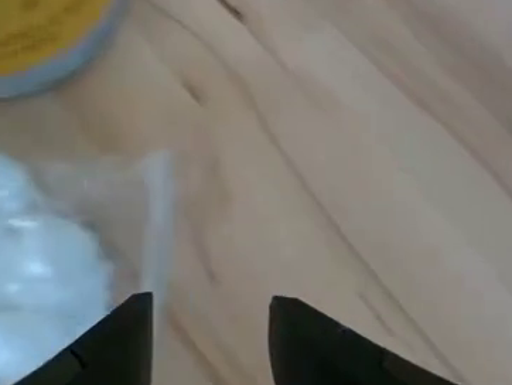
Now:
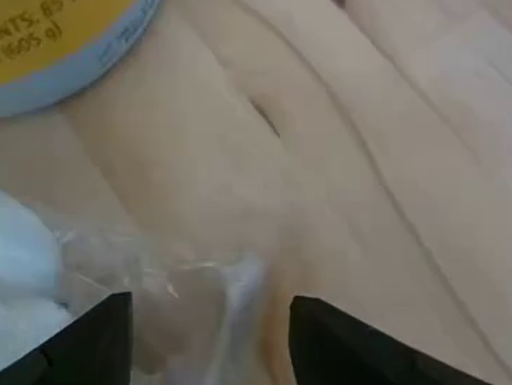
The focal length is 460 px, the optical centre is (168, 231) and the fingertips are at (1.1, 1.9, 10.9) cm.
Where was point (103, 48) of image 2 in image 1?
[84, 47]
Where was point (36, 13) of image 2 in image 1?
[45, 24]
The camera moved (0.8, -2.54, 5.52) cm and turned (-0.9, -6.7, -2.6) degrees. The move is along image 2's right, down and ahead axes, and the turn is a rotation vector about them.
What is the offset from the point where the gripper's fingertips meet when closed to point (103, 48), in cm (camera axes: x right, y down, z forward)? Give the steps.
In image 1: (84, 47)
Lens distortion: small
Corrected for the turn = (84, 47) rotated by (0.9, 6.7, 2.6) degrees = (147, 39)
Shift in x = 147 - 103 = 44 px
Pixels from centre = 147 - 168 = -21 px
Depth = (focal length * move right - pixels from centre * move ahead) / shift = (460 * 0.8 - (-21) * 5.52) / 44 = (368 - (-115.92)) / 44 = 483.92 / 44 = 11.0 cm
Right of the camera = (x - centre x) * depth / focal length = (103 - 168) * 11.0 / 460 = -1.6 cm
Down from the camera = (y - centre y) * depth / focal length = (48 - 231) * 11.0 / 460 = -4.4 cm
From the fingertips = (right, down, depth) - fingertips = (-1.6, -4.4, 11.0) - (1.1, 1.9, 10.9) = (-2.7, -6.3, 0.1) cm
Would the fingertips close on that exact spot? no
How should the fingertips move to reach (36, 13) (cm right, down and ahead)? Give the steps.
In image 1: (45, 24)
Lens distortion: small
Corrected for the turn = (45, 24) rotated by (0.9, 6.7, 2.6) degrees = (110, 16)
Shift in x = 110 - 36 = 74 px
Pixels from centre = 110 - 168 = -58 px
Depth = (focal length * move right - pixels from centre * move ahead) / shift = (460 * 0.8 - (-58) * 5.52) / 74 = (368 - (-320.16)) / 74 = 688.16 / 74 = 9.3 cm
Right of the camera = (x - centre x) * depth / focal length = (36 - 168) * 9.3 / 460 = -2.7 cm
Down from the camera = (y - centre y) * depth / focal length = (13 - 231) * 9.3 / 460 = -4.4 cm
From the fingertips = (right, down, depth) - fingertips = (-2.7, -4.4, 9.3) - (1.1, 1.9, 10.9) = (-3.8, -6.3, -1.6) cm
Would the fingertips close on that exact spot? no
